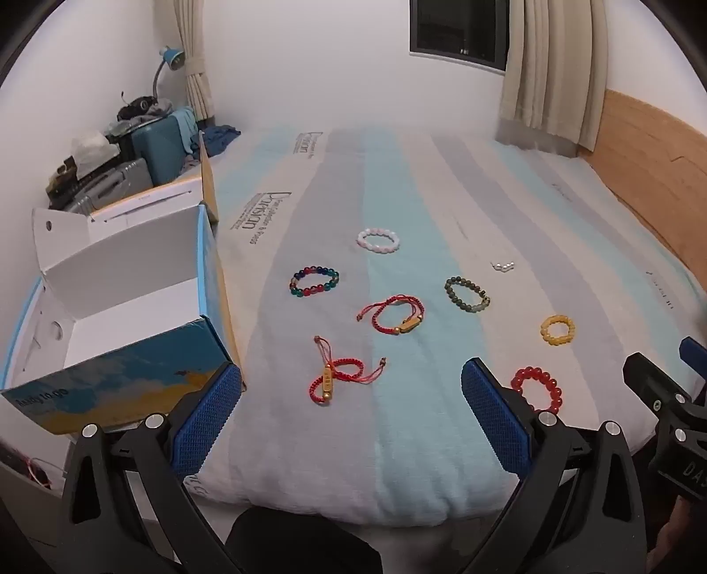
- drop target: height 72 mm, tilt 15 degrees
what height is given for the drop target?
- the drop target's height is given as 72 mm.
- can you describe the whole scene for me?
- several bracelets in different colours are spread out on a bed with a striped sheet, and an open box with a white inside sits on the left. there's a window with beige curtains at the back, and some luggage and other stuff is piled up in the far left corner. dark gripper jaws with blue pads show at the bottom of the view.
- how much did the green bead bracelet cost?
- i can't tell its price from a photo.
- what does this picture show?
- it shows a bunch of colourful bracelets laid out on a striped bed next to an open box, with gripper jaws in the foreground.
- Range to the surface at 186,339 in inches? Round it.
- 7 in
